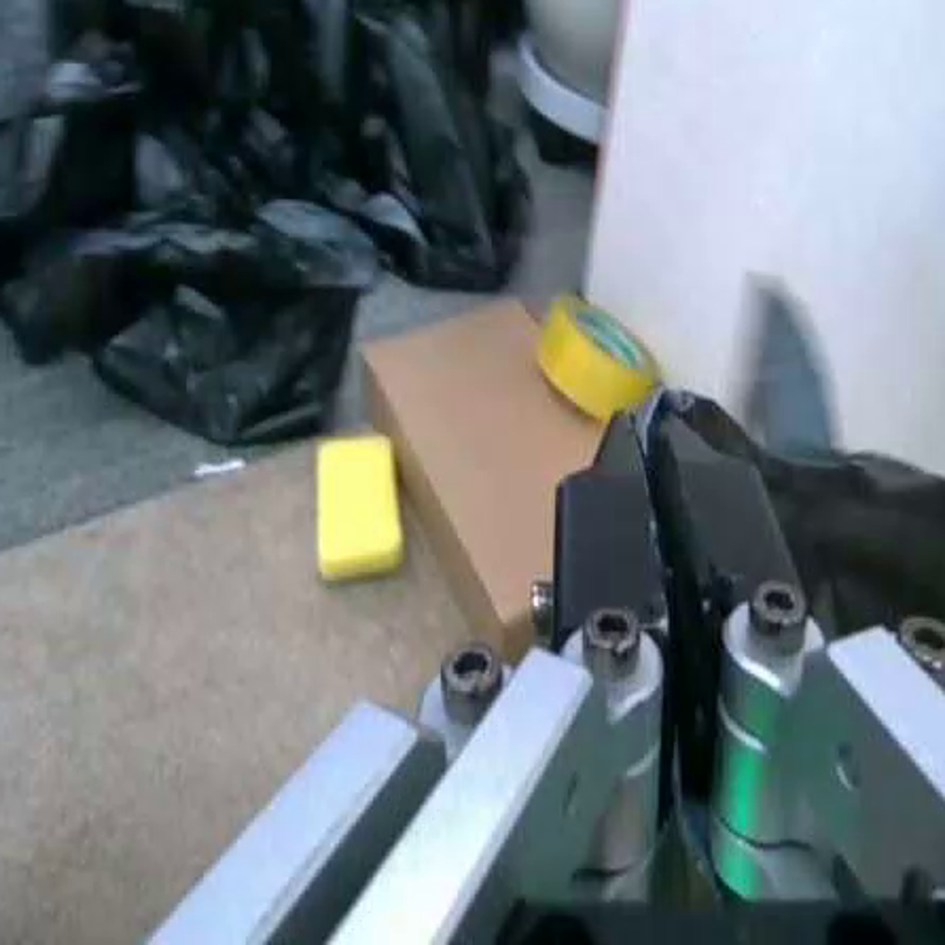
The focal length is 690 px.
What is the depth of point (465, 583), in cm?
54.3
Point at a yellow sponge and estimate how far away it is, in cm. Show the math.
Pixel: (361, 507)
Endpoints: (315, 508), (400, 504)
Span in the image = √((400 − 315)² + (508 − 504)²) = 85 px
True span ≈ 6.8 cm
Distance from the camera = focal length × true span ÷ span in the image = 690 × 6.8 ÷ 85 = 55.2 cm
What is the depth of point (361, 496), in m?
0.571
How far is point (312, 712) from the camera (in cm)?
48.2
